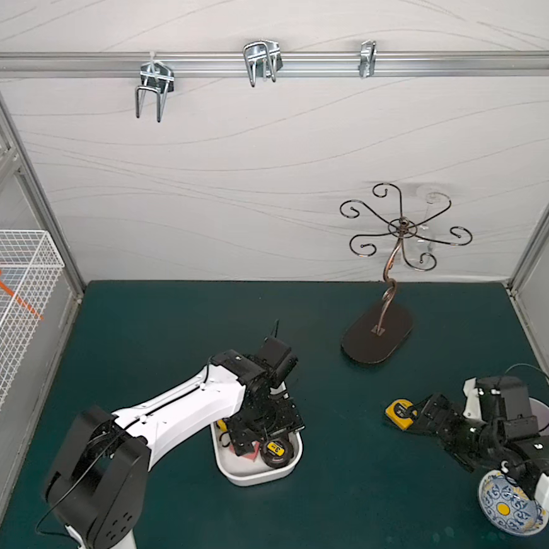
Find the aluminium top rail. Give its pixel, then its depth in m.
(144, 67), 0.797 m
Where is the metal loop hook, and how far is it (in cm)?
(263, 57), 78.2 cm
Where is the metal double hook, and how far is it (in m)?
(156, 75), 0.796 m
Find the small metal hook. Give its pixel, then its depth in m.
(367, 59), 0.800 m
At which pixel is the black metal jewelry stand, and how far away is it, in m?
(377, 336), 1.110 m
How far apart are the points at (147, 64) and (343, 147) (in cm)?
41.6
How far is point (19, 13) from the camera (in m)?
0.786
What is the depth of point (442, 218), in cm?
90.8
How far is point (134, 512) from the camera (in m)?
0.485
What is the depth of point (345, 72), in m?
0.816
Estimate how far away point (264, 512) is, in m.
0.862
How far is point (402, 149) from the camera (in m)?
0.975
